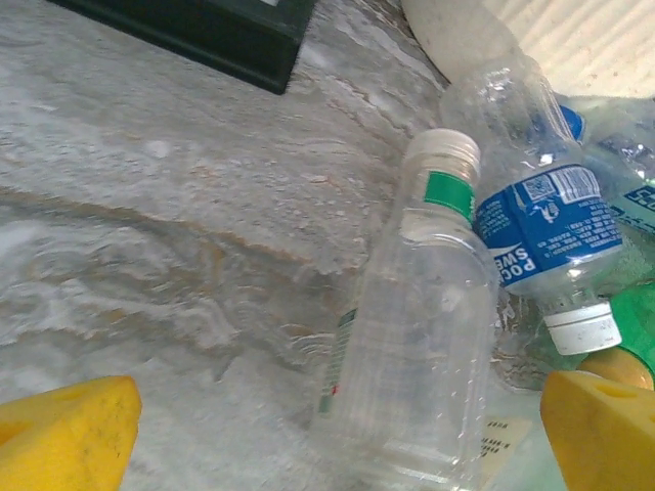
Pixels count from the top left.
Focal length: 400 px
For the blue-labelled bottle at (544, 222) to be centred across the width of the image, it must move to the left.
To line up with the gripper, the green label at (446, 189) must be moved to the left in this image.
